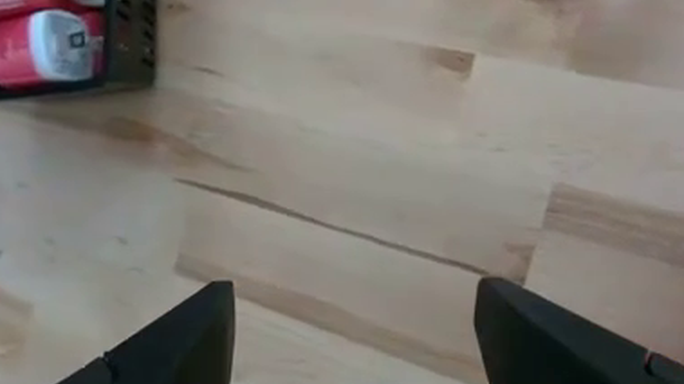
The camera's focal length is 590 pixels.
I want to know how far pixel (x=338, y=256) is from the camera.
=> 26.2 cm.
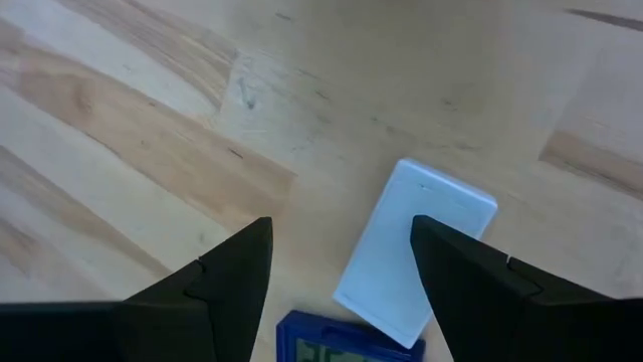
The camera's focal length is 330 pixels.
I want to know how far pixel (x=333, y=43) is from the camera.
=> 13.2 cm.
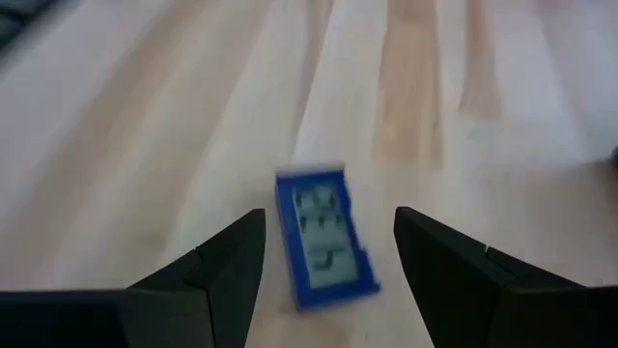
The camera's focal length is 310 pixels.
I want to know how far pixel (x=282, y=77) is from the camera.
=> 21.5 cm.
